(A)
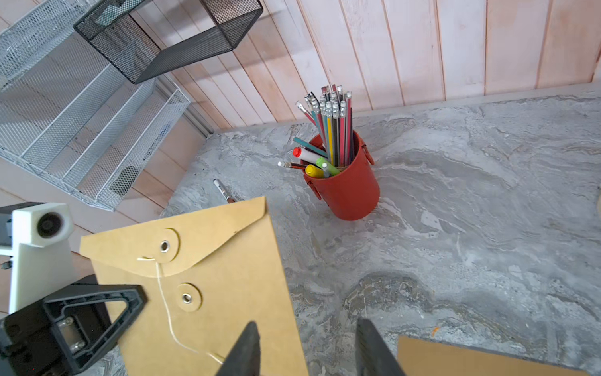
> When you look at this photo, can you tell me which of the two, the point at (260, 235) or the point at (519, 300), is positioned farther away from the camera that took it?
point at (519, 300)
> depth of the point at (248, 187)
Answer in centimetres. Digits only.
64
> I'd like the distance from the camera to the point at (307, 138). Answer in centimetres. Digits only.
63
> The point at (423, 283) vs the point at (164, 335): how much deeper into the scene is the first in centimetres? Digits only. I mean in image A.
12
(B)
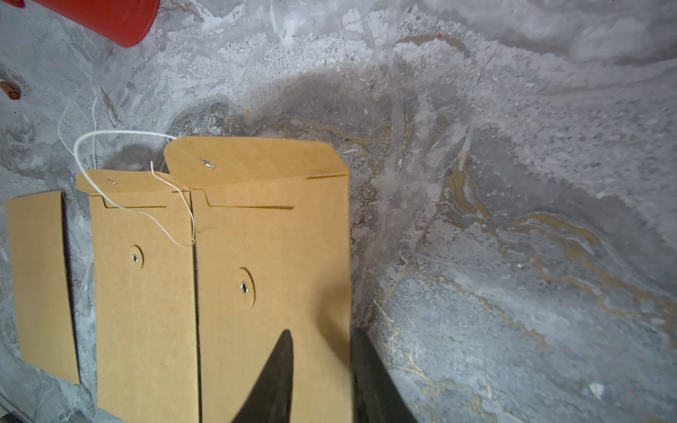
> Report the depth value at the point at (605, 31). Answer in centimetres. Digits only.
11
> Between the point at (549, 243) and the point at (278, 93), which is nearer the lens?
point at (549, 243)
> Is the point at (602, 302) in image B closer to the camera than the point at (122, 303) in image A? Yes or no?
yes
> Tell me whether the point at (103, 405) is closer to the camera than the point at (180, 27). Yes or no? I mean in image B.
no
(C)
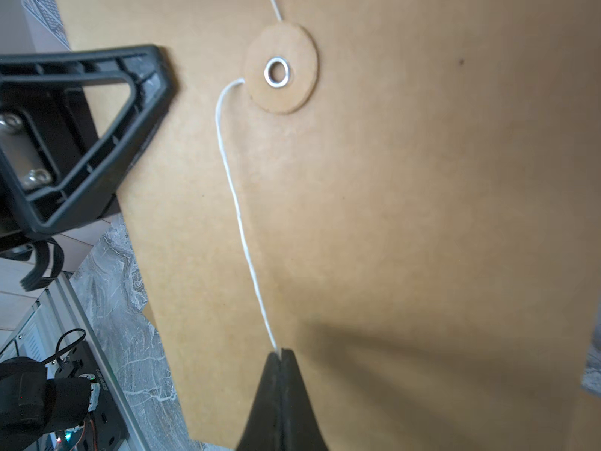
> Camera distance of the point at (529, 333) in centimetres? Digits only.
8
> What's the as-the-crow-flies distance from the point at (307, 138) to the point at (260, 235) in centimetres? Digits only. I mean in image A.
45
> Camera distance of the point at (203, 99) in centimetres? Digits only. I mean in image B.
21
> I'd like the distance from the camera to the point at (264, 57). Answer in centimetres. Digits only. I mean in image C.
8
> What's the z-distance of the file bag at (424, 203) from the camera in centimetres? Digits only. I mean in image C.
8
